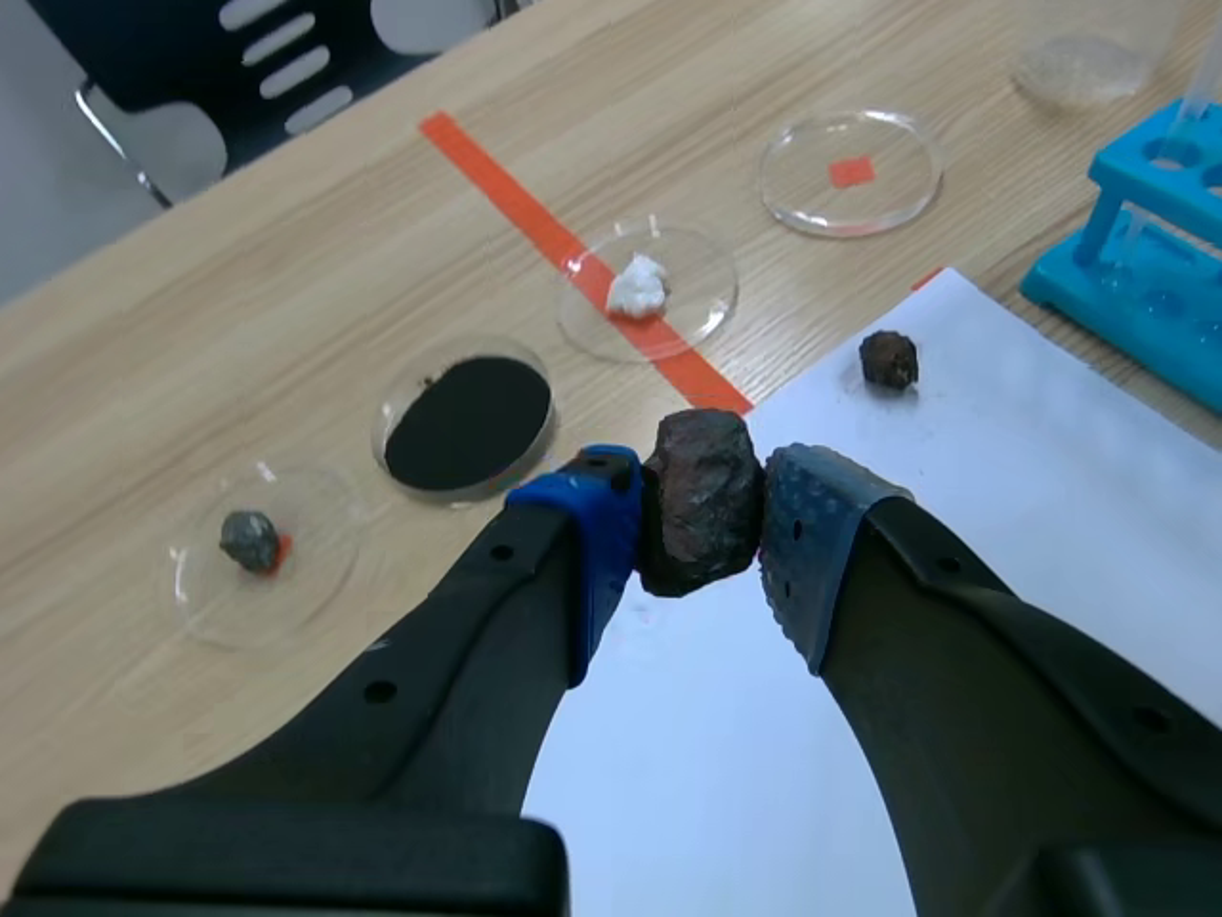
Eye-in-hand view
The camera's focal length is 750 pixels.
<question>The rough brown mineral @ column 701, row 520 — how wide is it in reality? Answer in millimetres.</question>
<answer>20 millimetres</answer>
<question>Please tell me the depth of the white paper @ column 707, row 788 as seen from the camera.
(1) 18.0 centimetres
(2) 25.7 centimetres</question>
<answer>2</answer>
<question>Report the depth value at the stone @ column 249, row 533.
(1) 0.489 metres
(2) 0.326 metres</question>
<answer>2</answer>
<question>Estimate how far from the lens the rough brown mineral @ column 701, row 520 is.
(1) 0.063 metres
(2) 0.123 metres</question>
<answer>2</answer>
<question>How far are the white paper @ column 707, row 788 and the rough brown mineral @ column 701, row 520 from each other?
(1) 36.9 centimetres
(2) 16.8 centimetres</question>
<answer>2</answer>
